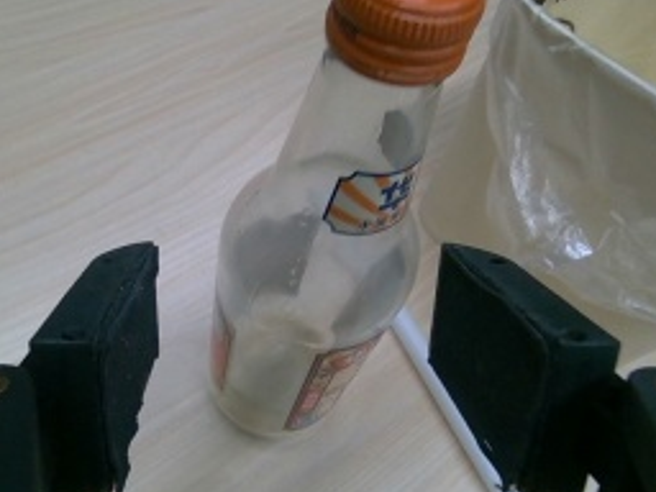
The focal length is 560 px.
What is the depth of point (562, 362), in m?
0.071
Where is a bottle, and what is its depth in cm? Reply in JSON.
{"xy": [321, 252], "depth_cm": 14.5}
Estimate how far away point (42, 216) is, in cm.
31.3
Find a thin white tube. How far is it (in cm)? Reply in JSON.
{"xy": [416, 339], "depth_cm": 28.4}
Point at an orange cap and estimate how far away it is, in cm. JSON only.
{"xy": [408, 6], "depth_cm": 9.5}
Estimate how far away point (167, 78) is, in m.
0.385
